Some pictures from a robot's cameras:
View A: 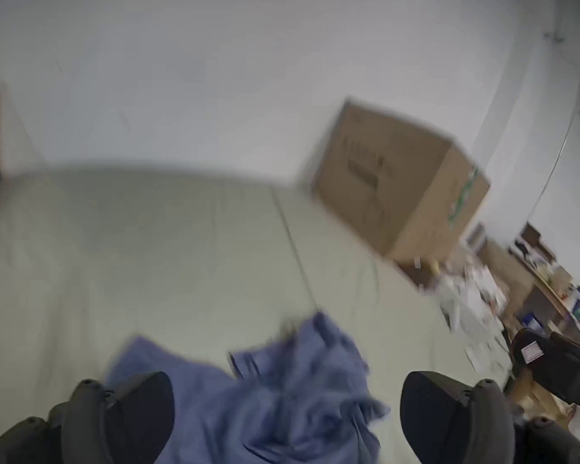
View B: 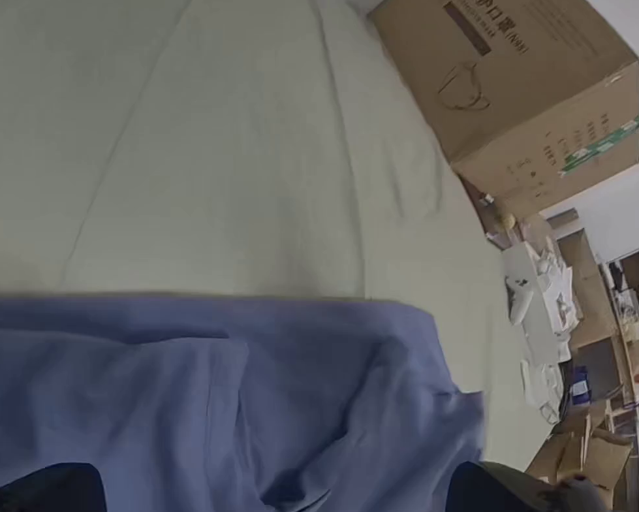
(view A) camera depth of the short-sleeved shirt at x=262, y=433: 227 millimeters
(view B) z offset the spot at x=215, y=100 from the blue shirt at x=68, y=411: 175 millimeters
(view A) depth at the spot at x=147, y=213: 567 millimeters
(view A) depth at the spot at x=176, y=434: 191 millimeters
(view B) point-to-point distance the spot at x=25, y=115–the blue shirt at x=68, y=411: 176 millimeters
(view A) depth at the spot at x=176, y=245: 502 millimeters
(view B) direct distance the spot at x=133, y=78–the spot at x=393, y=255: 280 millimeters
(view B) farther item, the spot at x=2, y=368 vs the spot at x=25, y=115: the spot at x=25, y=115
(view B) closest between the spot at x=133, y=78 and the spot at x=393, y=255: the spot at x=133, y=78
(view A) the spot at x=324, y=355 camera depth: 350 millimeters
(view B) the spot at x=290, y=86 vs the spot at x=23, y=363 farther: the spot at x=290, y=86
